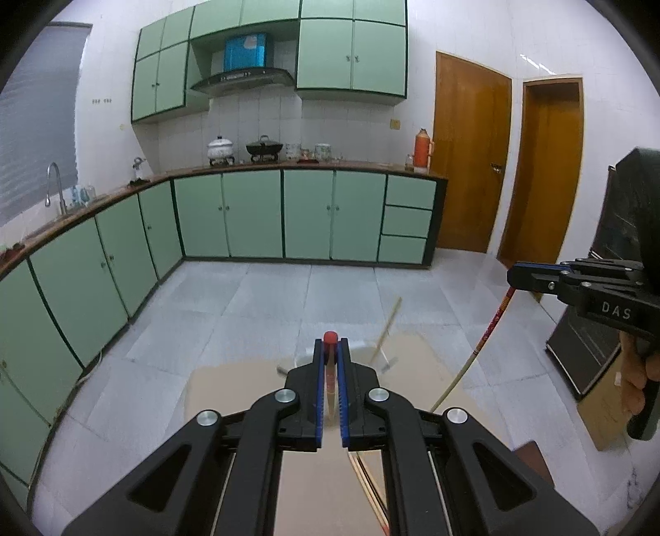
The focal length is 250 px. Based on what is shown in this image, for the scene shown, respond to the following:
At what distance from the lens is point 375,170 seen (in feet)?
5.306

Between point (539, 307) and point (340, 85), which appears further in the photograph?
point (539, 307)

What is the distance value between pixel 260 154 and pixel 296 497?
206.3 cm

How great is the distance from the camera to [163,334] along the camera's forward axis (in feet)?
4.075

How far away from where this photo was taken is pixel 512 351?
3.947ft

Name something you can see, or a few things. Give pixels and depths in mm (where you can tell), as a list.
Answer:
- red-topped chopstick (330, 371)
- cardboard box (606, 412)
- beige table (231, 396): 448 mm

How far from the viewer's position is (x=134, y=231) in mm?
1283

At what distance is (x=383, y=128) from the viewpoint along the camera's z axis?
1901 millimetres

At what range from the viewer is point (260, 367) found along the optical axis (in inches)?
20.57

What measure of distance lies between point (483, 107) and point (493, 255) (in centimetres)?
159.8

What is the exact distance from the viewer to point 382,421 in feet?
0.228

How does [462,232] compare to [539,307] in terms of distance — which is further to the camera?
[462,232]

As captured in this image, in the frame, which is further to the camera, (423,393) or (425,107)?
(425,107)

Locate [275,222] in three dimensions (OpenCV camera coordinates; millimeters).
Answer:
(-405, -434, 1842)

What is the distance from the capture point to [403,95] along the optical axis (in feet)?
4.545

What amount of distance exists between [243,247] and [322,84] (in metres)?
1.401

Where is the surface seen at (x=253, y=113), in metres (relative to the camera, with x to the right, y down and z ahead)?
(-0.680, -1.499, 1.839)

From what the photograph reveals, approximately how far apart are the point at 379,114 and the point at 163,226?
202.0 centimetres
